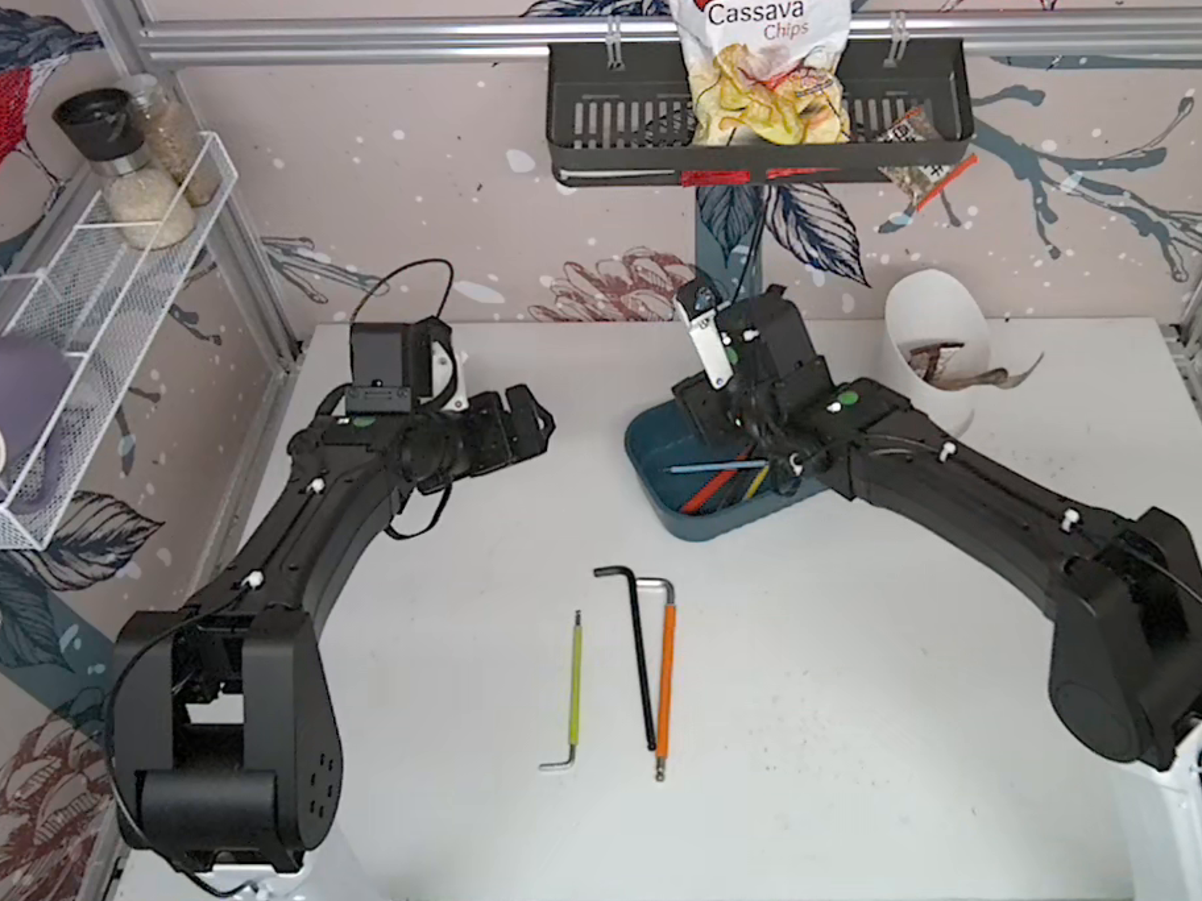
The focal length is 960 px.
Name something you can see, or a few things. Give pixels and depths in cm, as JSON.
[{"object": "green hex key", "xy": [579, 639], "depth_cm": 96.4}]
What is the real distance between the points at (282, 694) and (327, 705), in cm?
4.6
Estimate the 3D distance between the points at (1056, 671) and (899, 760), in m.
0.366
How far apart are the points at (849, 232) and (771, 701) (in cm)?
58.7
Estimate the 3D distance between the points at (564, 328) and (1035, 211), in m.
0.615
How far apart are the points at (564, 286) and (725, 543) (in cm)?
41.7
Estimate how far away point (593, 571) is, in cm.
101.6
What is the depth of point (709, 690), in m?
0.928
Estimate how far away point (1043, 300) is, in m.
1.255
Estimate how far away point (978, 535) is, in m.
0.598
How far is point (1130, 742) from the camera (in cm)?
54.3
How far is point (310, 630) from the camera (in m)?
0.488
